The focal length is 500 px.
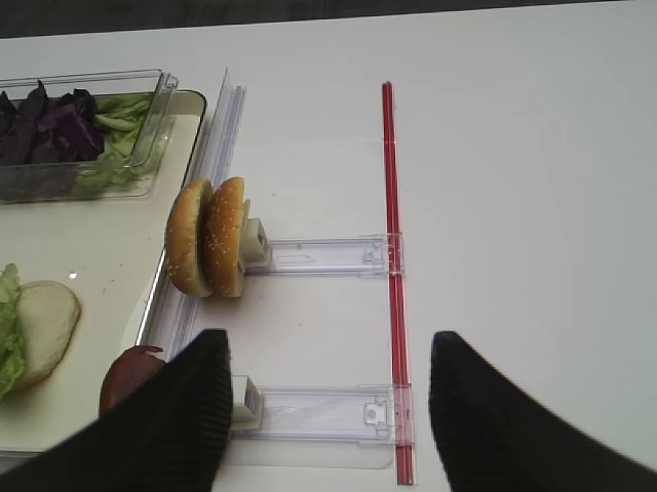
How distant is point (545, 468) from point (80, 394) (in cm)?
37.1

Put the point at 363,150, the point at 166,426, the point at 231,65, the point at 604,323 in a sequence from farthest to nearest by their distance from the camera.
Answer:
the point at 231,65
the point at 363,150
the point at 604,323
the point at 166,426

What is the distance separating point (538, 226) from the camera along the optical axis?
1.367 feet

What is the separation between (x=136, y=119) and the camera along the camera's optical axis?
0.506 meters

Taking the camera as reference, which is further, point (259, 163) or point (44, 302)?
point (259, 163)

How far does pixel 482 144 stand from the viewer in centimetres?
48.1

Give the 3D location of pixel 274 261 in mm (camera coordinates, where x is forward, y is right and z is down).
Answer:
(417, -47, 26)

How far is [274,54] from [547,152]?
330 millimetres

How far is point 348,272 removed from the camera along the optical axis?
40.5cm

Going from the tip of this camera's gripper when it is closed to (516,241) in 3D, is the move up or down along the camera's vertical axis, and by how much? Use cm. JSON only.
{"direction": "up", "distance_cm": 2.4}

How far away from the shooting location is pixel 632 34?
566 mm

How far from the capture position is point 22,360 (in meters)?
0.352

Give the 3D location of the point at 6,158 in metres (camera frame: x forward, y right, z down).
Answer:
(0.486, -0.312, -0.069)

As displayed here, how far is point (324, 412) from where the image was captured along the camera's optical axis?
1.110ft

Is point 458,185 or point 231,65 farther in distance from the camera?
point 231,65

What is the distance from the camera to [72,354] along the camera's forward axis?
1.248ft

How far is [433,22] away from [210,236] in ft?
1.398

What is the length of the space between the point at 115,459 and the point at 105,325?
14.17 inches

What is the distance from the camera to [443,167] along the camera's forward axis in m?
0.466

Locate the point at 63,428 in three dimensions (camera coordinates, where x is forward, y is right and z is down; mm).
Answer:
(347, -184, 136)

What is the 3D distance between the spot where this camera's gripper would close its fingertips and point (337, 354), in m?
0.250

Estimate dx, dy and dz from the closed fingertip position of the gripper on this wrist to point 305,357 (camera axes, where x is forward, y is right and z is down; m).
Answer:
(0.244, -0.019, 0.059)

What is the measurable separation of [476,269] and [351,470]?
17.7 centimetres

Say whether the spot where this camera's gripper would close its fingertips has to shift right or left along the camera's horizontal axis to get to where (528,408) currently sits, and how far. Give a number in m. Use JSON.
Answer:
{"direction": "right", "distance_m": 0.032}

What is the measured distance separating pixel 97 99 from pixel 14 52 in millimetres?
222

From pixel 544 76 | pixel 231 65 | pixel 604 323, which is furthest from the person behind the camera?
pixel 231 65

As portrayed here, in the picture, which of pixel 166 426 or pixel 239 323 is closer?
pixel 166 426
